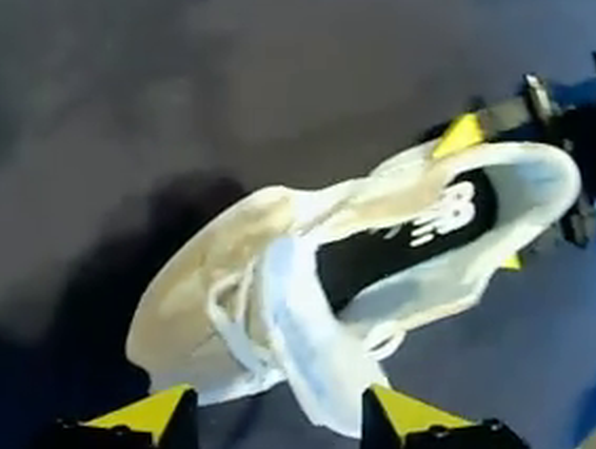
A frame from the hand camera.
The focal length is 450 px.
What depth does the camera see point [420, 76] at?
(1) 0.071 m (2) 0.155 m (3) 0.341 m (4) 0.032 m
3
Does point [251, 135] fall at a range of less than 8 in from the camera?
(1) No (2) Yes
1
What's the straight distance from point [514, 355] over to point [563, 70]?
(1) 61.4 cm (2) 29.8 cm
2
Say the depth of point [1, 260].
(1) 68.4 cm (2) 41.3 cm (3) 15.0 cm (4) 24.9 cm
4
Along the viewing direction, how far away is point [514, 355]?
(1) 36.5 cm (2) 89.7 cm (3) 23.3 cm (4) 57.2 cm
1
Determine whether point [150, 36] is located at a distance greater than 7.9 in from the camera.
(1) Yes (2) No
1
